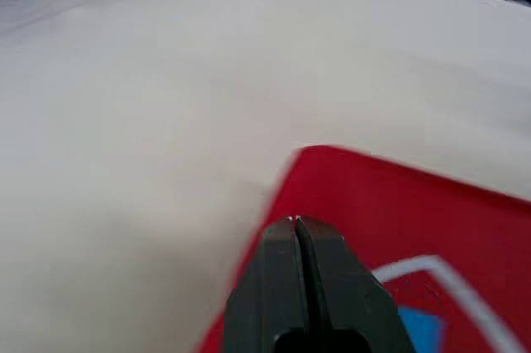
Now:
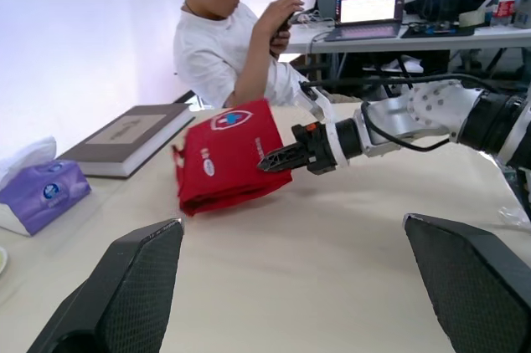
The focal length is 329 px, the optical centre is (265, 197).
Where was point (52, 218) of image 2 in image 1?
out of view
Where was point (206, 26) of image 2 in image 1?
out of view
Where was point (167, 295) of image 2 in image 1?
on the gripper
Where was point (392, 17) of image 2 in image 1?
out of view
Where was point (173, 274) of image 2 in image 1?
on the gripper
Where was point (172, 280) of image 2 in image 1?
on the gripper
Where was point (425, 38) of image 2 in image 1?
out of view
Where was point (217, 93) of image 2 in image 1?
out of view
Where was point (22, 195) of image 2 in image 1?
out of view
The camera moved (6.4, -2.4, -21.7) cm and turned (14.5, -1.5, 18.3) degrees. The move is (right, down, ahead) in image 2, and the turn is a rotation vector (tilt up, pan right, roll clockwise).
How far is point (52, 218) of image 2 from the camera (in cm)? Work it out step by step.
In image 1: out of view, so can't triangulate
Depth by eye ≈ 48.7 cm
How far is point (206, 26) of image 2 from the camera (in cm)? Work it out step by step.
In image 1: out of view, so can't triangulate
Depth by eye ≈ 97.0 cm
